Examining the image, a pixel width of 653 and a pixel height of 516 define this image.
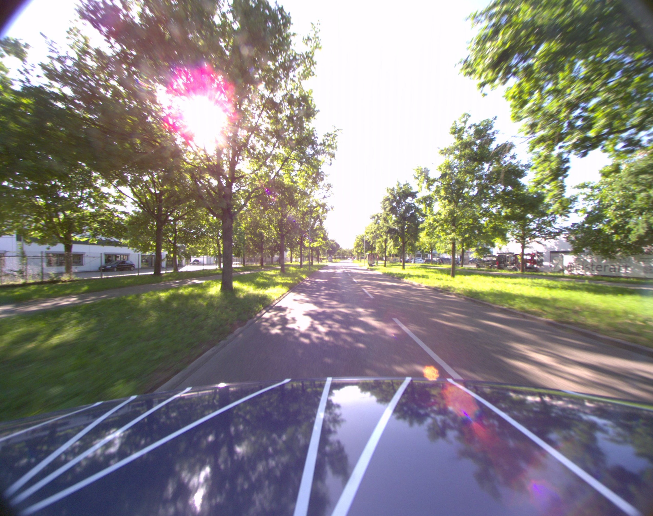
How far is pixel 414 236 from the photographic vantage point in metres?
24.7

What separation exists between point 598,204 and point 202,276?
31.0 metres

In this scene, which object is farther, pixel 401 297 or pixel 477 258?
pixel 477 258

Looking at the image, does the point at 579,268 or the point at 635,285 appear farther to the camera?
the point at 579,268

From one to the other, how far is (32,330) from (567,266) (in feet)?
107

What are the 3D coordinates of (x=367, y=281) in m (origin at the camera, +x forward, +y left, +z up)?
(16.17, -2.84, -1.64)

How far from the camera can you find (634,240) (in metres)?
14.3

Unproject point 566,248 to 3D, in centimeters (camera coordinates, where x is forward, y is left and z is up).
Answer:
(2636, -2750, 111)

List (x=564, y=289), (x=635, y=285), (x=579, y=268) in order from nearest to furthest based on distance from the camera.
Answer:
(x=564, y=289), (x=635, y=285), (x=579, y=268)

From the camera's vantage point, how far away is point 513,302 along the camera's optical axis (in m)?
7.77

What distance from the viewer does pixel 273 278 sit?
711 inches

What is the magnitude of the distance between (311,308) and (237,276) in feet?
46.0

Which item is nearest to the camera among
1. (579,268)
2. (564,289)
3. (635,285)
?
(564,289)

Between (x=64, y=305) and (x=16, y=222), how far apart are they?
12.2 m

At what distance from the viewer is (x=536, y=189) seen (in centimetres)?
671

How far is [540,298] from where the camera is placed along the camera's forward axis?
8436 millimetres

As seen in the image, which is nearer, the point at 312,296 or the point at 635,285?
the point at 312,296

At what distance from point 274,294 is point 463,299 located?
7627 mm

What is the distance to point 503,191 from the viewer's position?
12607mm

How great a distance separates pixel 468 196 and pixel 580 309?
8708 millimetres

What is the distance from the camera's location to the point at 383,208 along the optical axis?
2734 centimetres

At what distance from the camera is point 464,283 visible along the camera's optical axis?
13329 mm

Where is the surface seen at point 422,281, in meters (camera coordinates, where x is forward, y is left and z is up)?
(14.69, -6.10, -1.51)
